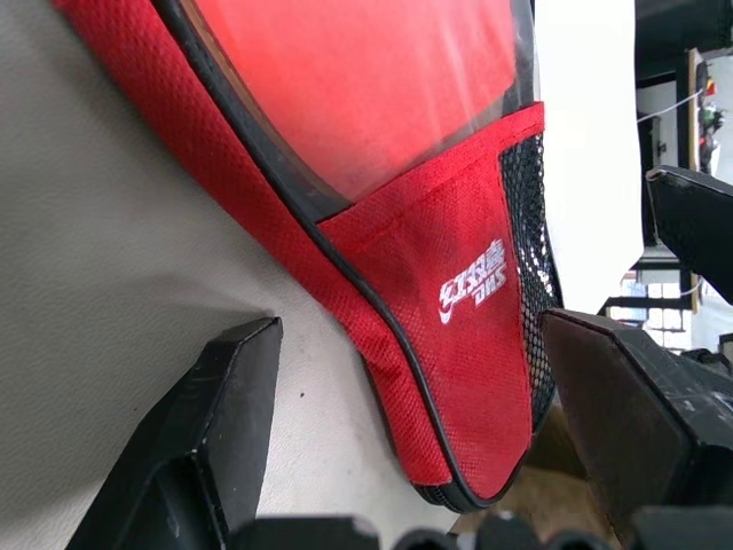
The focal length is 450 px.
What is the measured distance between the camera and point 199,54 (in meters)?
0.073

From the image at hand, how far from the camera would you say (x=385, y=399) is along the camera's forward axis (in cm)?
12.9

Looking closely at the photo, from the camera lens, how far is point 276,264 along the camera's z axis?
0.105 metres

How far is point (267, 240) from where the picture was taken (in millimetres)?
95

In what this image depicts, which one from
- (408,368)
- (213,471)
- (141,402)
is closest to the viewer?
(213,471)

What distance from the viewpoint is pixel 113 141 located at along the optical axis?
3.02 inches

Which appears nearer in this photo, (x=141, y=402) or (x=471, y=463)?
(x=141, y=402)

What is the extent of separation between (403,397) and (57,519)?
82 mm

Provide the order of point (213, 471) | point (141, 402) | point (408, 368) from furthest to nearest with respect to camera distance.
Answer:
1. point (408, 368)
2. point (141, 402)
3. point (213, 471)

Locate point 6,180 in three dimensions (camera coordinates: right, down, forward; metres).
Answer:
(-0.054, -0.015, 0.067)

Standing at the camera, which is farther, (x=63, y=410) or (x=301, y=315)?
(x=301, y=315)

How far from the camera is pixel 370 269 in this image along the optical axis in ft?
0.352

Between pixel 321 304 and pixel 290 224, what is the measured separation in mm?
24

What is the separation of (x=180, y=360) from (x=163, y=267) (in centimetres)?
1.9

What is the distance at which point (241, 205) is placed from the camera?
90mm

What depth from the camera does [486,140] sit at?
150 mm

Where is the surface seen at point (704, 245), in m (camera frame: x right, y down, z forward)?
(0.116, -0.011, 0.152)

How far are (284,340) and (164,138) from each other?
52 mm

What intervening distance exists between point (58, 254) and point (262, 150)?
0.128ft

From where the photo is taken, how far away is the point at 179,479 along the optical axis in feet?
0.199

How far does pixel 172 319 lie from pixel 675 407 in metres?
0.086

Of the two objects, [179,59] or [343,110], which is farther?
[343,110]

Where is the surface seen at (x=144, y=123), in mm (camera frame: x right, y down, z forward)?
(-40, -28, 80)
